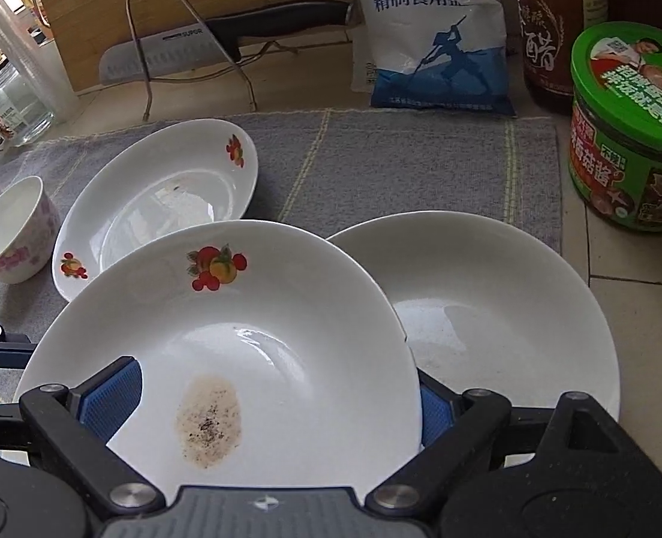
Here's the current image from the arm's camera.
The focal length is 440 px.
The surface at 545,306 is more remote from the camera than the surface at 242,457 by 50 mm.
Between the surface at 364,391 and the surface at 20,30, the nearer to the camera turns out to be the surface at 364,391.
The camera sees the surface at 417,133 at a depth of 306 mm.
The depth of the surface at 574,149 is 230 mm.
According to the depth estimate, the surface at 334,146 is 324 mm from the camera.
